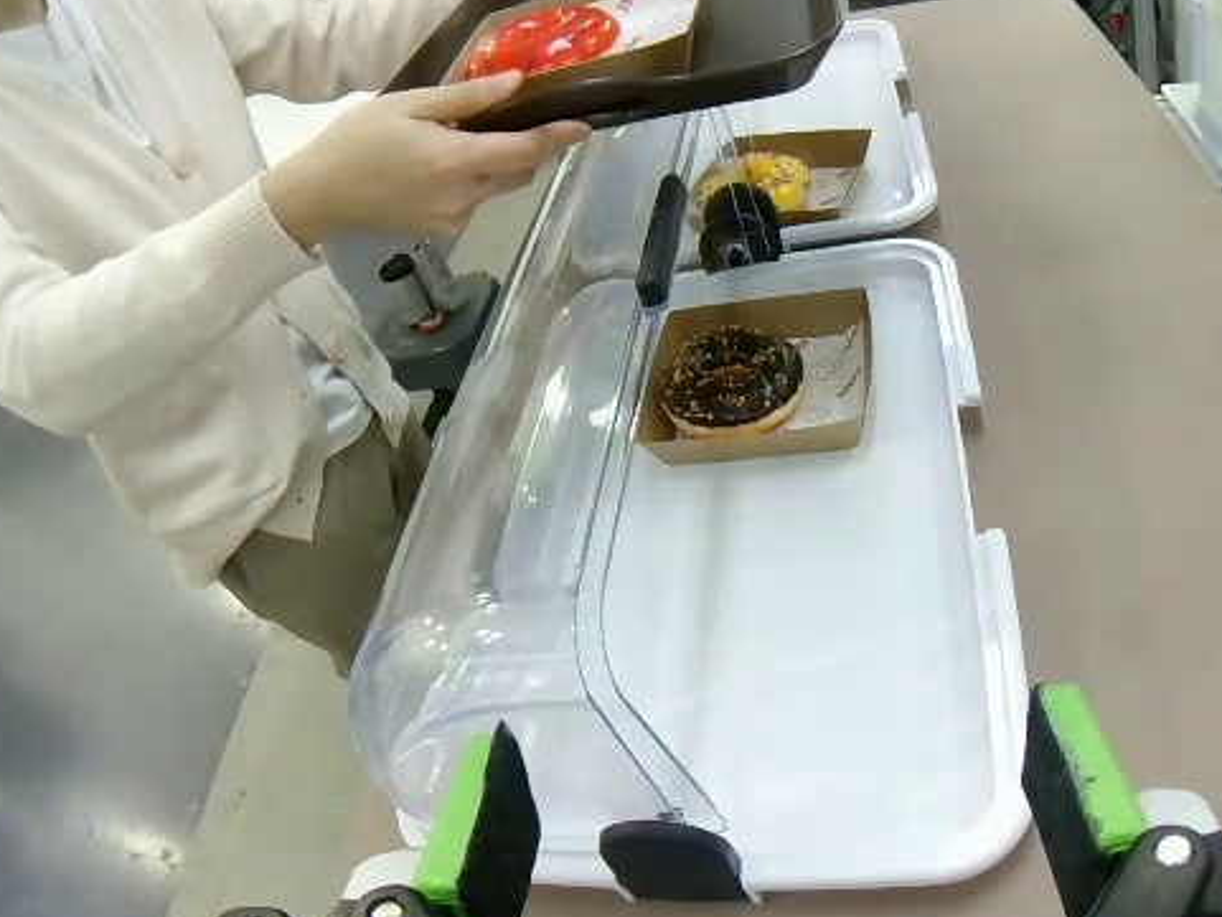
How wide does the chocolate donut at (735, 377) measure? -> In reality, the chocolate donut at (735, 377) is 3.6 inches wide.
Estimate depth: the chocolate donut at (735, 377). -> The estimated depth of the chocolate donut at (735, 377) from the camera is 22.8 inches.
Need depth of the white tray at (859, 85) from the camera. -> In camera coordinates, the white tray at (859, 85) has a depth of 34.6 inches.
